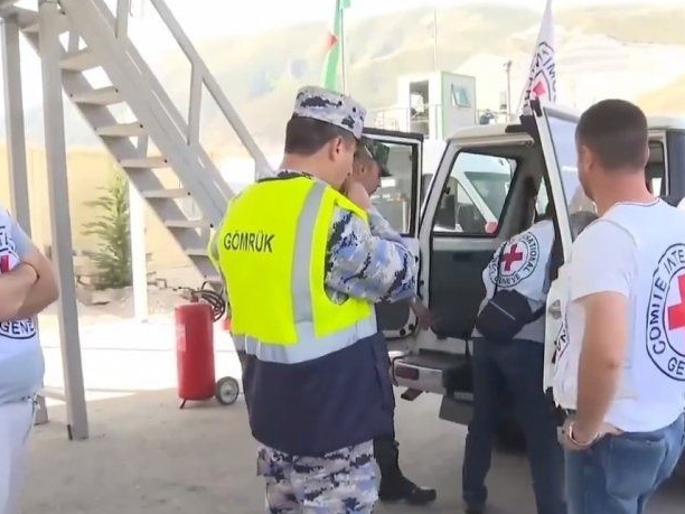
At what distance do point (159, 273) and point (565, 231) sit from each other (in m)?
14.3

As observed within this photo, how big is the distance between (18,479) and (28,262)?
2.20 feet

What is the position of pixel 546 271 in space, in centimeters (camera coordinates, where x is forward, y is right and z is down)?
(374, 90, 6)

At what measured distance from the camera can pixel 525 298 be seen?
371 centimetres

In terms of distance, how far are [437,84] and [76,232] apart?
9.11m

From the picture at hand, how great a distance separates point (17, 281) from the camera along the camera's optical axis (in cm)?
252

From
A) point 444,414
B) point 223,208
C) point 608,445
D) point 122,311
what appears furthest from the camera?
point 122,311

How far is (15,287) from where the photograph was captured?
251 centimetres

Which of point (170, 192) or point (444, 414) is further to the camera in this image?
point (170, 192)

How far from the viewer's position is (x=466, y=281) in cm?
499

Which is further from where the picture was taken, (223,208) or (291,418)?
(223,208)

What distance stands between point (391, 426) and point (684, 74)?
234 feet

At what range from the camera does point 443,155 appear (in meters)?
4.80

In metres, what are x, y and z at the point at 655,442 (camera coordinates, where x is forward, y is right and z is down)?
(2.12, 0.78, 0.46)

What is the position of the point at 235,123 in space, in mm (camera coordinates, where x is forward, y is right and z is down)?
(6123, -765, -954)

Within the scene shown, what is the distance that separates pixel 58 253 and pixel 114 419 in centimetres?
139

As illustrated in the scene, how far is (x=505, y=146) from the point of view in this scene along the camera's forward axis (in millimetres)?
4834

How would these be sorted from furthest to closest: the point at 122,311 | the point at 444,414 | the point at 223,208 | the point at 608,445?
the point at 122,311
the point at 223,208
the point at 444,414
the point at 608,445

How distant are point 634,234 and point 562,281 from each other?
250 mm

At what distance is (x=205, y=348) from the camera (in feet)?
21.9

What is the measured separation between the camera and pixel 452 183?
512 centimetres

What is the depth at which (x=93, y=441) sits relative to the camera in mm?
5777

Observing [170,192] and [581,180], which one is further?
[170,192]
